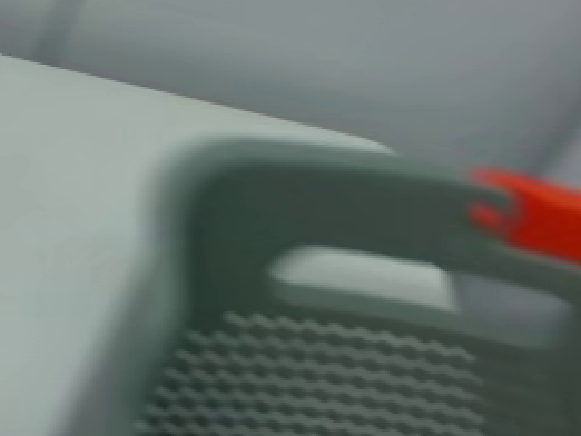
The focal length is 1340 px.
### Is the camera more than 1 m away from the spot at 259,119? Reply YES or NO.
NO

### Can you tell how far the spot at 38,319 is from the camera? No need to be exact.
0.57 m

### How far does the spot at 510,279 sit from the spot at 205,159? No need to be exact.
0.13 m

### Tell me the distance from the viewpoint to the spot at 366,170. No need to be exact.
0.42 m

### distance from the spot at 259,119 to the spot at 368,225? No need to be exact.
0.31 m

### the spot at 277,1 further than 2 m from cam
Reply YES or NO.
NO

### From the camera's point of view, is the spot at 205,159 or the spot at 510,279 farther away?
The spot at 510,279

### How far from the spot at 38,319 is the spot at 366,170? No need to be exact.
0.21 m

